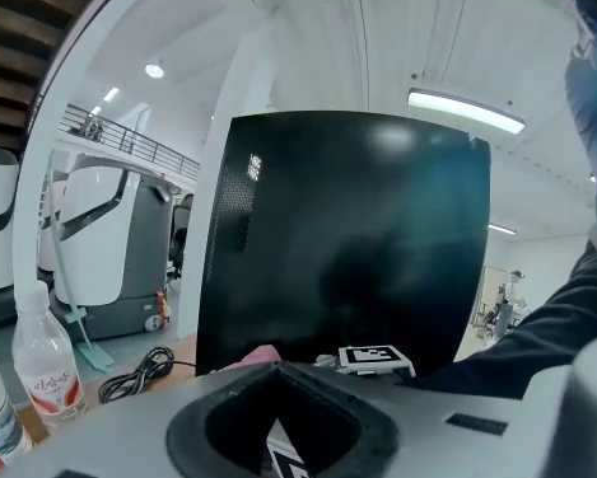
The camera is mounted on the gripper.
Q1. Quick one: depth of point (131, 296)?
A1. Roughly 887 millimeters

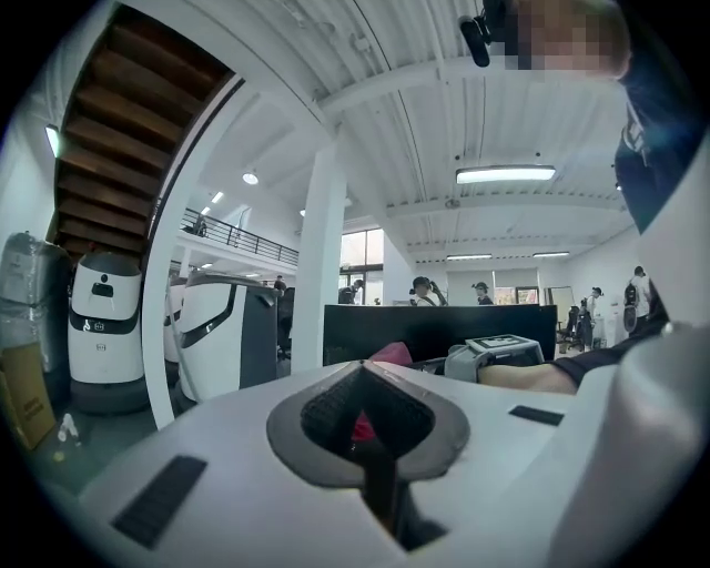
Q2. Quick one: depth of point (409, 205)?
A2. Roughly 2578 millimeters

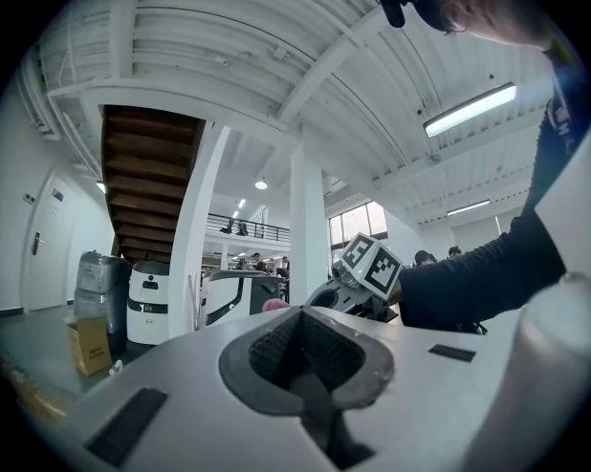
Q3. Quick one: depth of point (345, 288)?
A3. Roughly 218 millimeters

